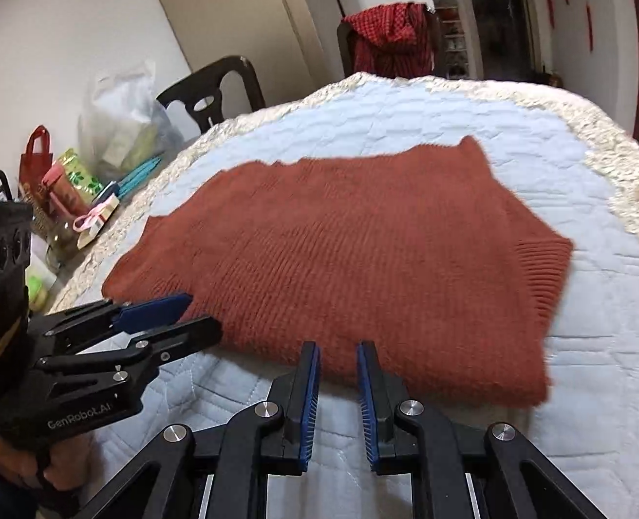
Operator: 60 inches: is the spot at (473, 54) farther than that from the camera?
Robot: Yes
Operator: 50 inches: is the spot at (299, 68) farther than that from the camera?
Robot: No
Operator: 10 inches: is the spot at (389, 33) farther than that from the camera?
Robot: Yes
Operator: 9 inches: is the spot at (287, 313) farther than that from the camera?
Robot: No
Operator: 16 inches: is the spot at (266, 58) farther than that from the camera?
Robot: Yes
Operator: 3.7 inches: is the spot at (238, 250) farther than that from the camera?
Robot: Yes
